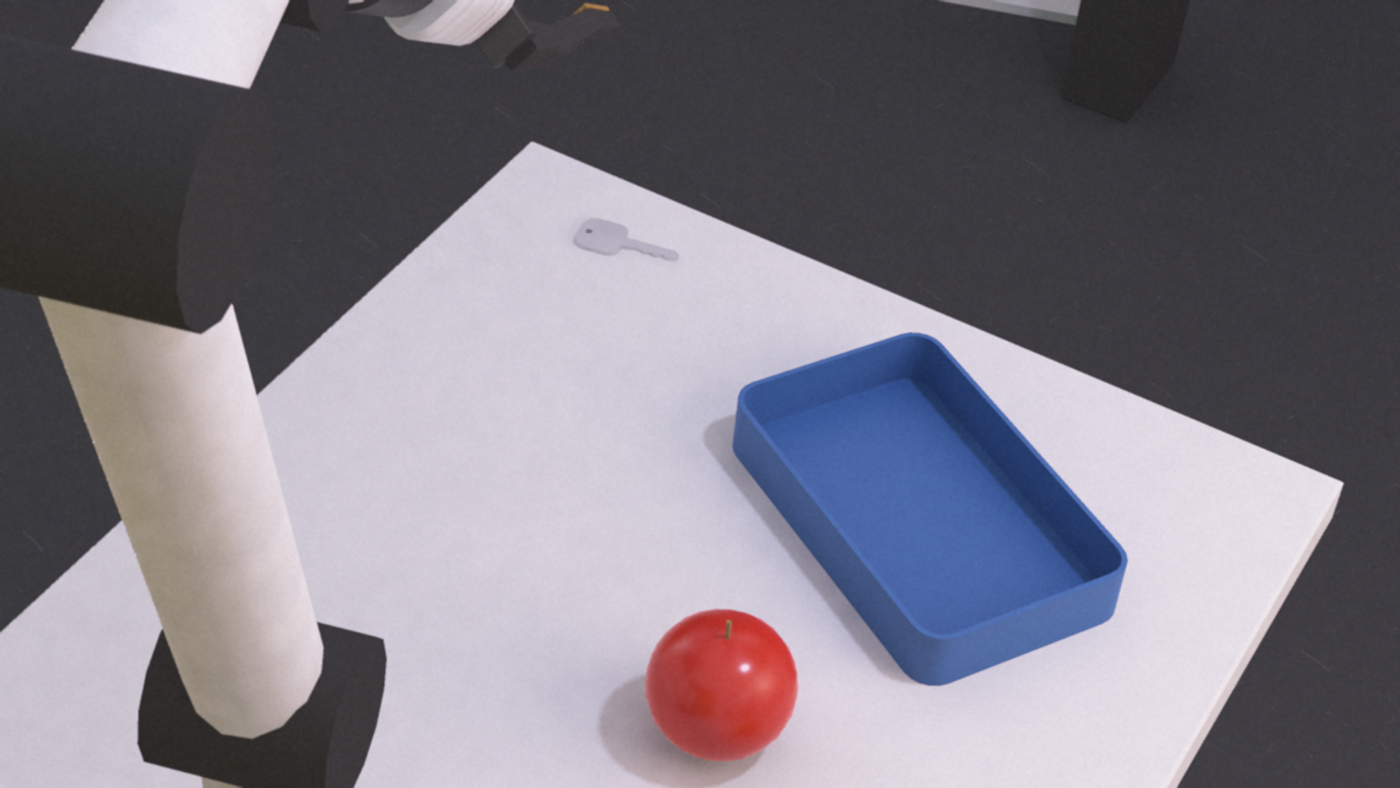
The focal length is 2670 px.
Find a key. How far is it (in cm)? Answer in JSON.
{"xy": [615, 240], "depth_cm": 150.5}
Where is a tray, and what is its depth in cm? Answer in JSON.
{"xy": [927, 507], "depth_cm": 136.6}
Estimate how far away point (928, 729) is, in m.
1.26
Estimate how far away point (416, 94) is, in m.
2.60
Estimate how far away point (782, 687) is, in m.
1.21
